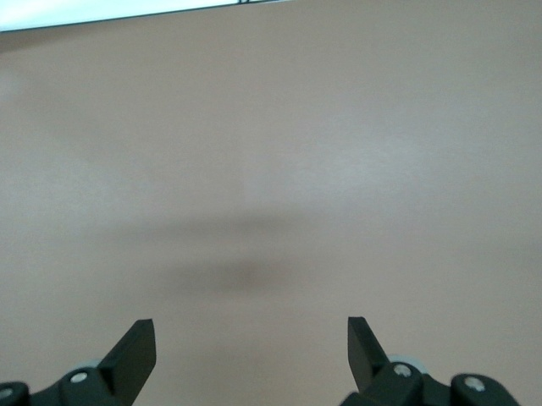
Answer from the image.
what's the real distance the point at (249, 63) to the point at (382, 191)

The real-world distance between the point at (249, 63) and the point at (382, 191) is approximately 27.6 cm.

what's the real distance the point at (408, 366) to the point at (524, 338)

The real-world distance between the point at (408, 366) and the point at (524, 338) is approximately 50.5 cm.

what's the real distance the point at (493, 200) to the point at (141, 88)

The real-world distance between the point at (493, 200) and the point at (141, 88) is approximately 55.4 cm.

